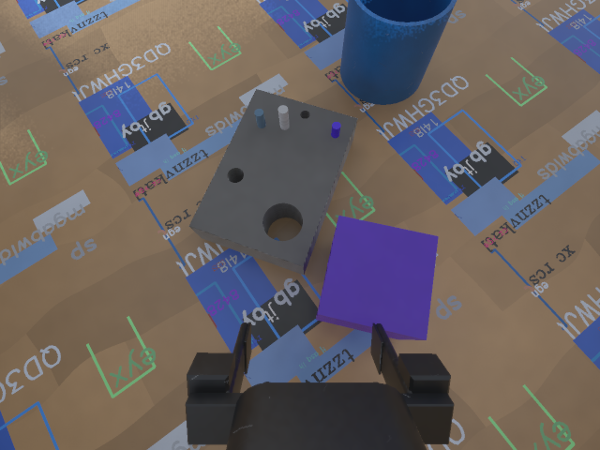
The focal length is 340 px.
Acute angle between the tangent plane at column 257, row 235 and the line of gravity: 90°
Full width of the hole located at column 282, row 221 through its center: 2.7 cm
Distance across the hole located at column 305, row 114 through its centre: 0.7 cm
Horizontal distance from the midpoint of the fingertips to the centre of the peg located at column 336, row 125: 14.1 cm
